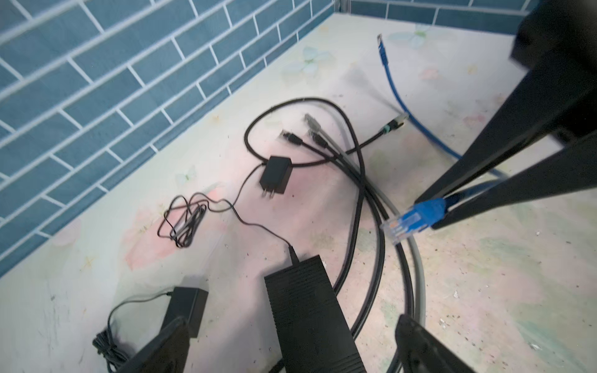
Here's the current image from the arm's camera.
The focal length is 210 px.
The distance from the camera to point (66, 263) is 34.6 cm.
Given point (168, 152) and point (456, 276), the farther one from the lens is point (168, 152).
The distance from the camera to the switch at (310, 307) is 20.9 cm.
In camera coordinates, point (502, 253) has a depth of 22.4 cm.
